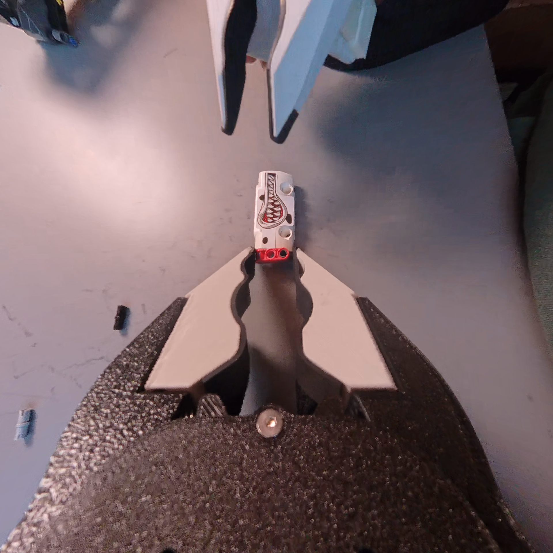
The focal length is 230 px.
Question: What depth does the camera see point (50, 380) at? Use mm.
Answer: I'd estimate 149 mm.

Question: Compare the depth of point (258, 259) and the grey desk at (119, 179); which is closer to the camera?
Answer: Point (258, 259) sits closer.

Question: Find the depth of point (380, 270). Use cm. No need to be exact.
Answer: 15 cm.

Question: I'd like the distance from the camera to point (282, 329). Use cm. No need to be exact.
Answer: 15 cm or so.

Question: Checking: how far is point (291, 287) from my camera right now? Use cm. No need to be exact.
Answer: Approximately 15 cm.

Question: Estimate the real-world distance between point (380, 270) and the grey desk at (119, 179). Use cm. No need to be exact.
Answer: roughly 20 cm

